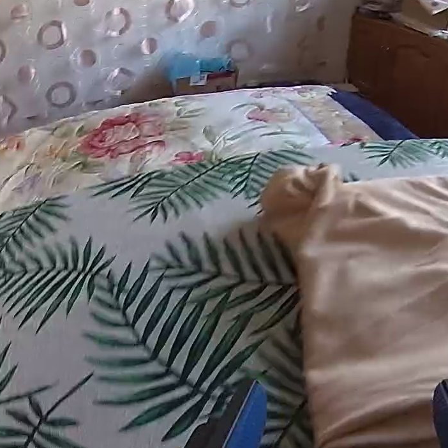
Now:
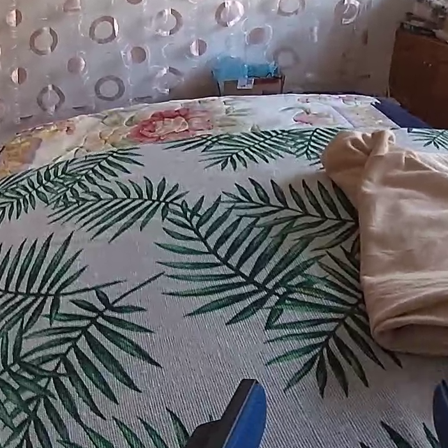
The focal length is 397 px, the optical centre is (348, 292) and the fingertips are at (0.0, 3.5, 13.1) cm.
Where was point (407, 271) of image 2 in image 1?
[356, 360]
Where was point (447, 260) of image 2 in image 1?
[403, 338]
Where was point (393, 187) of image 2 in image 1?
[340, 243]
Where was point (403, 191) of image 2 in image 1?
[352, 248]
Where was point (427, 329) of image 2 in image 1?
out of view
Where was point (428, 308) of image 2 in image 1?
[378, 423]
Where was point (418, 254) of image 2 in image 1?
[369, 337]
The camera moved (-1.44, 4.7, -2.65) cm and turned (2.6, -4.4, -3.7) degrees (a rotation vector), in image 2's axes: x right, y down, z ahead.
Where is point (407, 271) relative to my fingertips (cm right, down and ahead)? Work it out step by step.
Same point in image 1: (356, 360)
Lens distortion: small
With the camera's turn undone = (356, 360) rotated by (-2.6, 4.4, 3.7) degrees = (382, 380)
Disparity in y = 380 − 271 = 109 px
Pixels from centre = 380 − 292 = 88 px
Depth = (focal length × move down − pixels from centre × move ahead) / disparity = (397 × 4.7 − 88 × (-2.65)) / 109 = (1865.9 − (-233.2)) / 109 = 2099.1 / 109 = 19.3 cm
Right of the camera = (x − centre x) × depth / focal length = (407 − 348) × 19.3 / 397 = 2.9 cm
Down from the camera = (y − centre y) × depth / focal length = (271 − 292) × 19.3 / 397 = -1.0 cm
From the fingertips = (right, down, depth) − fingertips = (2.9, -1.0, 19.3) − (0.0, 3.5, 13.1) = (2.9, -4.5, 6.2) cm
Would closing now pinch that exact spot? no
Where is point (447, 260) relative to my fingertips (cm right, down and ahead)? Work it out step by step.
Same point in image 1: (403, 338)
Lens distortion: small
With the camera's turn undone = (403, 338) rotated by (-2.6, 4.4, 3.7) degrees = (431, 362)
Disparity in y = 362 − 260 = 102 px
Pixels from centre = 362 − 292 = 70 px
Depth = (focal length × move down − pixels from centre × move ahead) / disparity = (397 × 4.7 − 70 × (-2.65)) / 102 = (1865.9 − (-185.5)) / 102 = 2051.4 / 102 = 20.1 cm
Right of the camera ≈ 5.2 cm
Down from the camera ≈ -1.7 cm
From the fingertips = (right, down, depth) − fingertips = (5.2, -1.7, 20.1) − (0.0, 3.5, 13.1) = (5.2, -5.2, 7.0) cm
Would closing now pinch that exact spot? no
